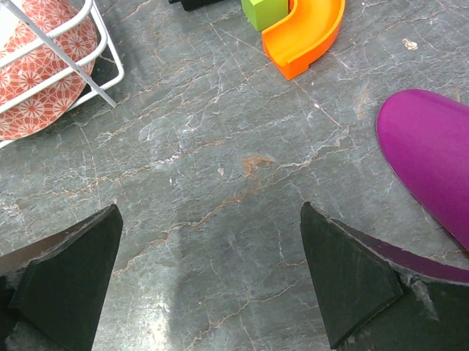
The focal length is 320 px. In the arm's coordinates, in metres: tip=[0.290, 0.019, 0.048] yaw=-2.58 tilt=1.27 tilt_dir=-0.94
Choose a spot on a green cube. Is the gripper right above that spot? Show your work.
Green cube: pixel (263, 16)
Going straight down, the gripper lands at: (225, 229)
Error right in the picture ~ 0.032 m
Error up in the picture ~ 0.143 m
Picture right, in the arm's axes = (cos(yaw), sin(yaw)) = (cos(-2.58), sin(-2.58)) = (-0.846, -0.533)
Picture up, in the arm's axes = (-sin(yaw), cos(yaw)) = (0.533, -0.846)
Move = error right * picture right + error up * picture up = 0.032 * (-0.846, -0.533) + 0.143 * (0.533, -0.846) = (0.049, -0.138) m
Target = tip + move = (0.290, 0.019) + (0.049, -0.138) = (0.339, -0.119) m
Length of the move = sqrt(0.049**2 + (-0.138)**2) = 0.146 m
Lined up (within 0.02 m)? 0.146 >= 0.02, so no
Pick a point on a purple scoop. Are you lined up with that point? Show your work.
Purple scoop: pixel (453, 149)
Going straight down, the gripper lands at: (225, 229)
Error right in the picture ~ 0.116 m
Error up in the picture ~ 0.028 m
Picture right, in the arm's axes = (cos(yaw), sin(yaw)) = (cos(-2.58), sin(-2.58)) = (-0.846, -0.533)
Picture up, in the arm's axes = (-sin(yaw), cos(yaw)) = (0.533, -0.846)
Move = error right * picture right + error up * picture up = 0.116 * (-0.846, -0.533) + 0.028 * (0.533, -0.846) = (-0.083, -0.086) m
Target = tip + move = (0.290, 0.019) + (-0.083, -0.086) = (0.207, -0.067) m
Length of the move = sqrt((-0.083)**2 + (-0.086)**2) = 0.120 m
Lined up (within 0.02 m)? 0.120 >= 0.02, so no
